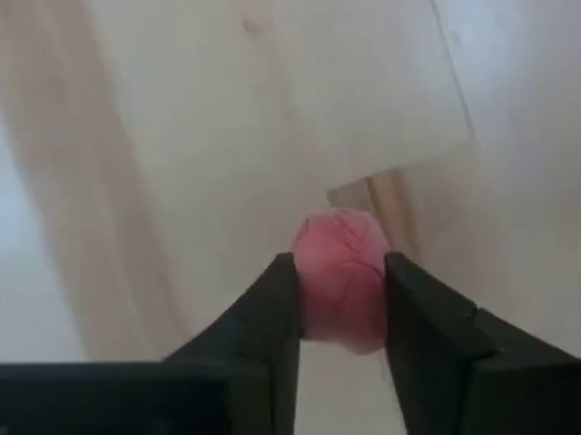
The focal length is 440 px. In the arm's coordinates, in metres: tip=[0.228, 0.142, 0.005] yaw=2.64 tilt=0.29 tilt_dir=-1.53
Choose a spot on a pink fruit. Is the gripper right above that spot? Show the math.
Pink fruit: pixel (341, 279)
Going straight down, the gripper lands at: (338, 268)
Offset right in the picture ≈ 0.002 m
Offset up in the picture ≈ 0.002 m
Picture right, in the arm's axes = (cos(yaw), sin(yaw)) = (cos(2.64), sin(2.64)) = (-0.877, 0.481)
Picture up, in the arm's axes = (-sin(yaw), cos(yaw)) = (-0.481, -0.877)
Move = offset right × picture right + offset up × picture up = 0.002 × (-0.877, 0.481) + 0.002 × (-0.481, -0.877) = (-0.003, -0.001) m
Target = tip + move = (0.228, 0.142) + (-0.003, -0.001) = (0.225, 0.141) m
Distance to move = √((-0.003)² + (-0.001)²) = 0.003 m
Lined up (within 0.02 m)? 0.003 < 0.02, so yes
